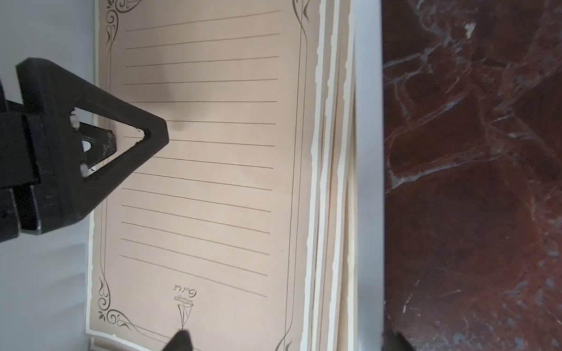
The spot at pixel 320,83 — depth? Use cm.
16.7

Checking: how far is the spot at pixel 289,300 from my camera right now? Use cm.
18.4

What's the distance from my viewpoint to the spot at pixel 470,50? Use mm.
144

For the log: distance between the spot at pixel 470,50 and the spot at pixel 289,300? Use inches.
6.0

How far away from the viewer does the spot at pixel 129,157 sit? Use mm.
168

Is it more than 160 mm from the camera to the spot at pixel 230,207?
yes

